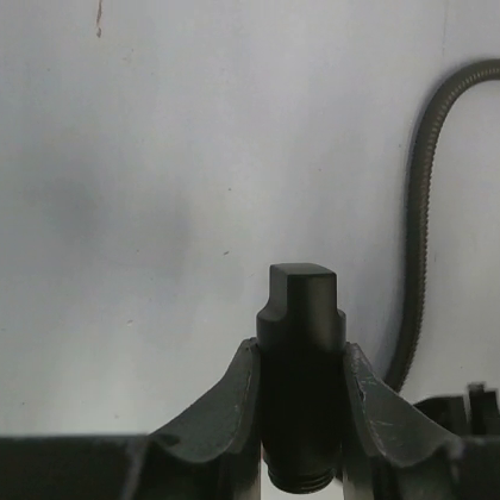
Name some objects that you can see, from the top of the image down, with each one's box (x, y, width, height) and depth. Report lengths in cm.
- black plastic part: [257, 264, 88, 230], 12.3 cm
- black plastic part: [414, 395, 57, 41], 25.2 cm

